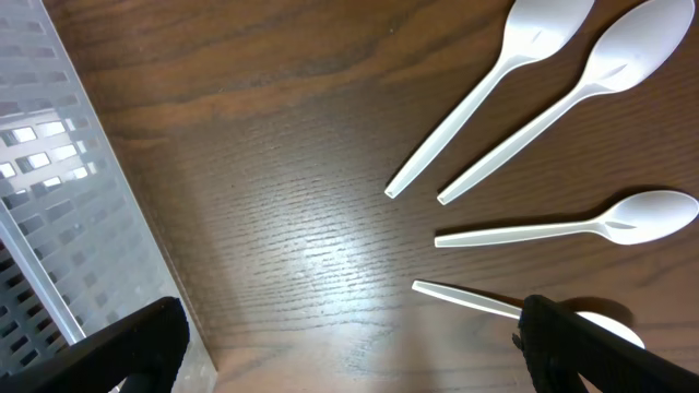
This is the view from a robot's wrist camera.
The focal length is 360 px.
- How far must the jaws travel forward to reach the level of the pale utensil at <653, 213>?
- 12.9 centimetres.
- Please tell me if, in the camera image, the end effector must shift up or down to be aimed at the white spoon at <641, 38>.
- Up.
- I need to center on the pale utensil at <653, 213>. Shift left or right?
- Right.
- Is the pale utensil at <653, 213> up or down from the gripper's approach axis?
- Down.
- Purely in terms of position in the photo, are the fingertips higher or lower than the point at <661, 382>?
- Higher.
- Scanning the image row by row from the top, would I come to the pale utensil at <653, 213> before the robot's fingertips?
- Yes.
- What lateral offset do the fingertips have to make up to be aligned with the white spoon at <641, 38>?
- Right by 15.8 centimetres.
